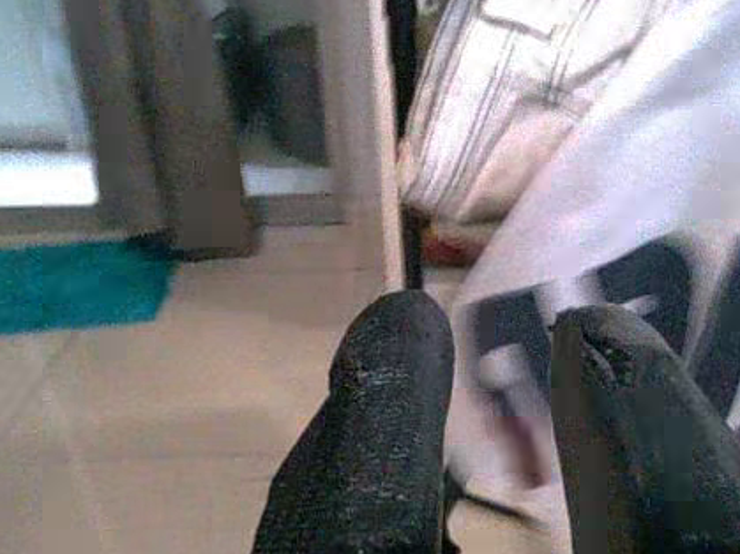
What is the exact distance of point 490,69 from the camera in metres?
0.466

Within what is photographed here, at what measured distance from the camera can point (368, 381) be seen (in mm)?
75

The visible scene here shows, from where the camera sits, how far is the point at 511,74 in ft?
1.522

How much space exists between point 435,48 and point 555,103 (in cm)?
9.1

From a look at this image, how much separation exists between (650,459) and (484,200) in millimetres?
464

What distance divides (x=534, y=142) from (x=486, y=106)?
4.2 centimetres

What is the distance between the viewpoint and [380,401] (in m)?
0.071

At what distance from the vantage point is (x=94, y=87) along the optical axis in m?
1.201

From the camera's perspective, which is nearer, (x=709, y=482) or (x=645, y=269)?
(x=709, y=482)

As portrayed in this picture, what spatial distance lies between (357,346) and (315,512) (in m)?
0.027

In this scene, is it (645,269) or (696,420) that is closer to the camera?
(696,420)

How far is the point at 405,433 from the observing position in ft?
0.218

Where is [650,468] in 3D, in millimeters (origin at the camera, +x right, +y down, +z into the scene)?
(25, 17, 62)

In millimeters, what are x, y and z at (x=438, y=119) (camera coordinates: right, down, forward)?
(47, -107, 485)

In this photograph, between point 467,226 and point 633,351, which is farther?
point 467,226

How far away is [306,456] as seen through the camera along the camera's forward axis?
70 millimetres

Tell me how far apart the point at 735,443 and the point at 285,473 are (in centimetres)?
4.4

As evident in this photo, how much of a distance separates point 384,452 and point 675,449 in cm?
2.7

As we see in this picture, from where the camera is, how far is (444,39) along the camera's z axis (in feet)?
1.588

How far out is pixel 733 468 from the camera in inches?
2.39

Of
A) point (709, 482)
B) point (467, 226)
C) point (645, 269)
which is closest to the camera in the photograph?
point (709, 482)

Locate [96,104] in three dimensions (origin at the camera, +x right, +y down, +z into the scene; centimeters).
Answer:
(-44.6, -28.2, 121.8)

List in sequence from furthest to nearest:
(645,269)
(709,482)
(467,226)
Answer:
(467,226), (645,269), (709,482)
